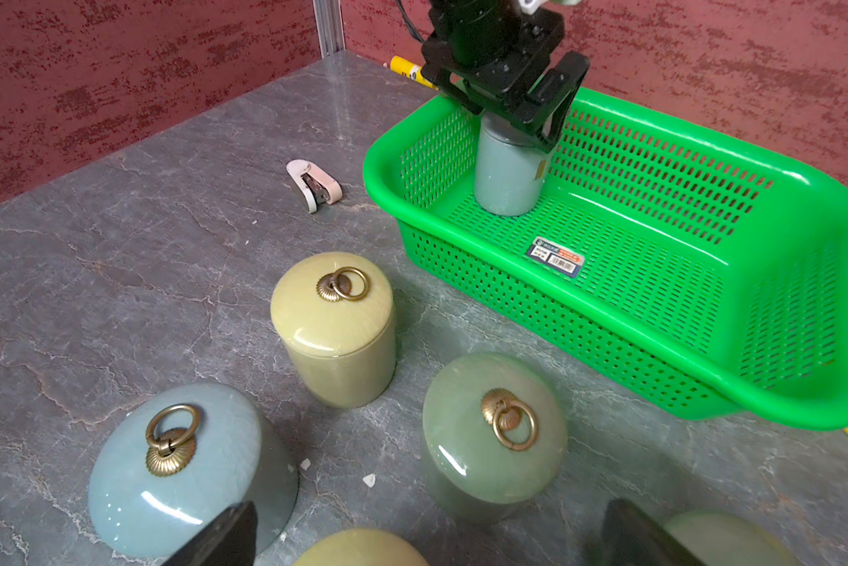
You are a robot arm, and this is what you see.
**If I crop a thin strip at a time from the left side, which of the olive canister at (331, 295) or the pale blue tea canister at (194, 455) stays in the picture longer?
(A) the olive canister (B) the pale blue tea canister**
A

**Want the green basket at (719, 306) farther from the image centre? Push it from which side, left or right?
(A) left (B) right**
A

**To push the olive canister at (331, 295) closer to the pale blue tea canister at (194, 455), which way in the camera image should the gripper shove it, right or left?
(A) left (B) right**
A

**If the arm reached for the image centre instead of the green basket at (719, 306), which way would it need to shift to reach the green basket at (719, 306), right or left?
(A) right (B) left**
A

